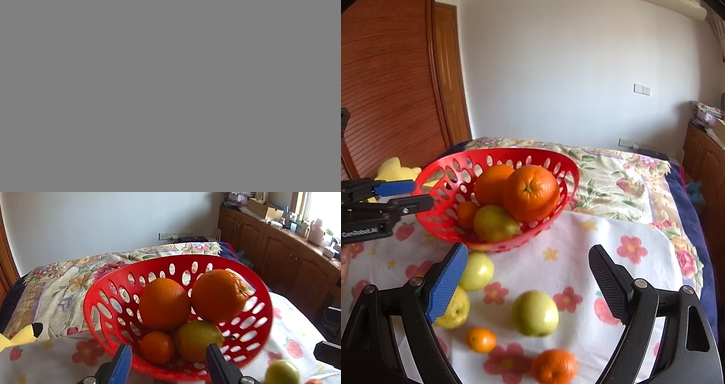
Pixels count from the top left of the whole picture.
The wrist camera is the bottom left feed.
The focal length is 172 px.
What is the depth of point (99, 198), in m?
1.37
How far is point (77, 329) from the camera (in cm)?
59.7
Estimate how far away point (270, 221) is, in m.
1.22
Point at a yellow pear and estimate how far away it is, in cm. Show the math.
Pixel: (197, 340)
Opposite edges: (179, 355), (214, 325)
Apparent span = √((214 − 179)² + (355 − 325)²) = 46 px
True span ≈ 6.0 cm
Depth = focal length × true span / apparent span = 172 × 6.0 / 46 = 22.4 cm
